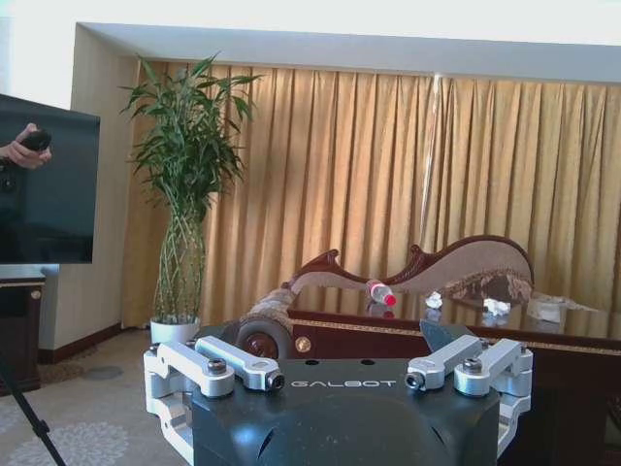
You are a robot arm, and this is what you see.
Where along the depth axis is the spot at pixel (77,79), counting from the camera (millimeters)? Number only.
2560
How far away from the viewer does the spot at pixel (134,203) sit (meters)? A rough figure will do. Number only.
3.25
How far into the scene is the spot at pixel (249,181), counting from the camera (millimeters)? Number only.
3226
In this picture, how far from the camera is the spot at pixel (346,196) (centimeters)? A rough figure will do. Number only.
319
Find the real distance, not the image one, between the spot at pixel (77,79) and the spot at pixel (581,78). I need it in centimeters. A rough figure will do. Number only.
365
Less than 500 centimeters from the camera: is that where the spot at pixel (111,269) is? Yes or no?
Yes.
